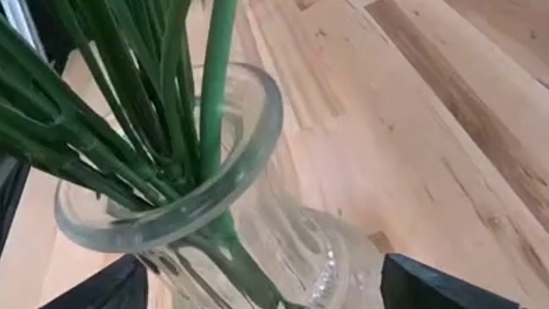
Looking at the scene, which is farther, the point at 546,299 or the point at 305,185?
the point at 305,185

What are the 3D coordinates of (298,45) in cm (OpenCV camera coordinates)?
(1.8, -8.5, 36.9)

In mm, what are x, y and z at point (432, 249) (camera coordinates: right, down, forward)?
(68, 42, 202)

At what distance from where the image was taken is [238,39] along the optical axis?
41.3 cm

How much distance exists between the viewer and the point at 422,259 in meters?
0.200

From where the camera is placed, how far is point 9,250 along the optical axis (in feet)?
1.020

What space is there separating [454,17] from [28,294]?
334 millimetres

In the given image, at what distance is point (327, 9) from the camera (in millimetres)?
392

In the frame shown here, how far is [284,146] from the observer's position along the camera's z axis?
0.287m

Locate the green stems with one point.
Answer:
(140, 44)

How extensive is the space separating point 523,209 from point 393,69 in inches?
5.17

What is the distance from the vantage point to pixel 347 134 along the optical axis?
274 mm

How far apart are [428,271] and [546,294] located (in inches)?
4.26

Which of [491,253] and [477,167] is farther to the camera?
[477,167]

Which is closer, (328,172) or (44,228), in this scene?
(328,172)

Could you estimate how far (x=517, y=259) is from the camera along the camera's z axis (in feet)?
0.611

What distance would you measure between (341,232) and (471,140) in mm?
84

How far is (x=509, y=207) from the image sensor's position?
205 millimetres
